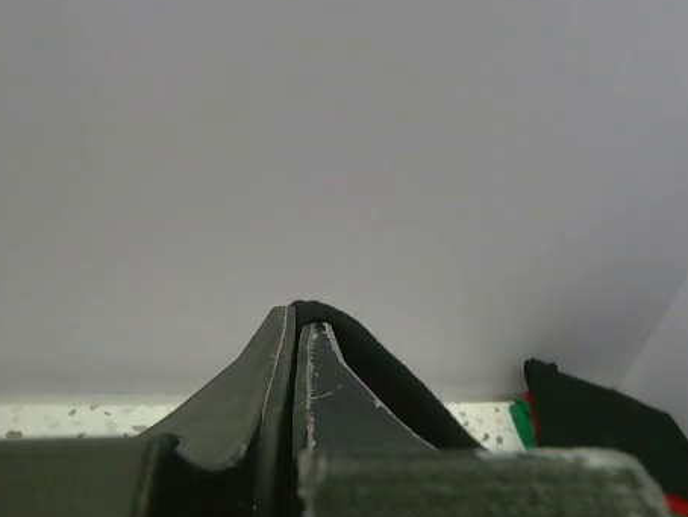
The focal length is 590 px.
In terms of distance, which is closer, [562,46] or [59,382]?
[562,46]

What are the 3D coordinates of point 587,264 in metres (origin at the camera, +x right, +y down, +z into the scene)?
(0.369, 0.009, 0.904)

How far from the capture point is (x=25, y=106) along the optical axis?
59.0 centimetres

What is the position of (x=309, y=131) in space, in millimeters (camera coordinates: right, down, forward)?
(-40, -148, 678)

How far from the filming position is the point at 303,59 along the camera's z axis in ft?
2.06

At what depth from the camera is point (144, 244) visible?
712 mm

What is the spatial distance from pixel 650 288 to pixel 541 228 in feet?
0.89

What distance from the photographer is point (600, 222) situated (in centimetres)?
86.1

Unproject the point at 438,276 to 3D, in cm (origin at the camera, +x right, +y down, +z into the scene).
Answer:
(13.5, 2.5, 84.9)

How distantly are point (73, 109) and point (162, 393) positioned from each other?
16.38 inches

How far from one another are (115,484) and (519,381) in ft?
3.45

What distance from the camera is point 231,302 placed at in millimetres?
789

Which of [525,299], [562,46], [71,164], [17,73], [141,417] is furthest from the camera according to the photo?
[525,299]

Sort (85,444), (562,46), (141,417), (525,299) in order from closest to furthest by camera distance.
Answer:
(85,444)
(562,46)
(141,417)
(525,299)

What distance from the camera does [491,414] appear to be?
95.9 cm

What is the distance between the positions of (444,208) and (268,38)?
1.051 feet

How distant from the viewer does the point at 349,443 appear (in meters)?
0.07

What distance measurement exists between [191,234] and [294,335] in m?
0.62

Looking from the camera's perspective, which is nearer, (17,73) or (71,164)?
(17,73)

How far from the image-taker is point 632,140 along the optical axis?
792 millimetres

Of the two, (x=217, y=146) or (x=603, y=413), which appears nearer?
(x=217, y=146)

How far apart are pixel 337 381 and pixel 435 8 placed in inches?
24.20

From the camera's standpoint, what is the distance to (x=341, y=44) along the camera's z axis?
630 millimetres
